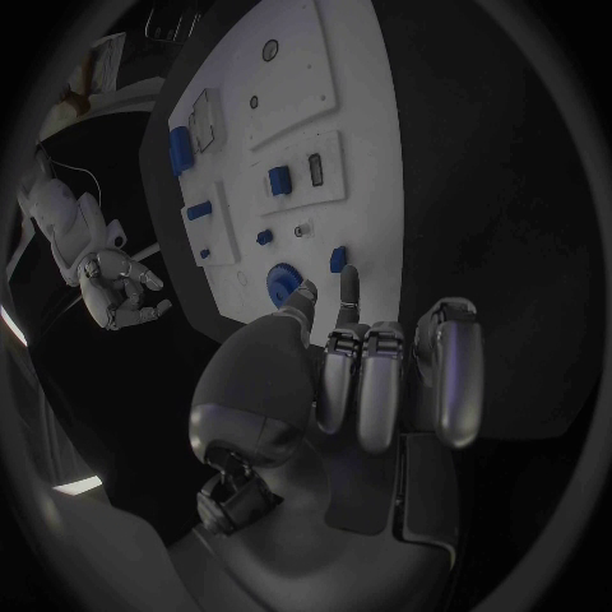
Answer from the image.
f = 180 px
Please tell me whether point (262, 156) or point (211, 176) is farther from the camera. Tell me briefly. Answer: point (211, 176)
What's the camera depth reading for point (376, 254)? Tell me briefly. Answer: Maybe 6.4 in.
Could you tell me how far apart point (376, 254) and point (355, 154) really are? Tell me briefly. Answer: About 3.1 in, straight-line.
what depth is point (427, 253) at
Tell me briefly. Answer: Close to 5.6 in.
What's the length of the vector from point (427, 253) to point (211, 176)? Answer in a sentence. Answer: They're about 12.2 in apart.
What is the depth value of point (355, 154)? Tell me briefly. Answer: Estimated at 5.1 in.
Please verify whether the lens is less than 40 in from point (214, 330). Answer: Yes
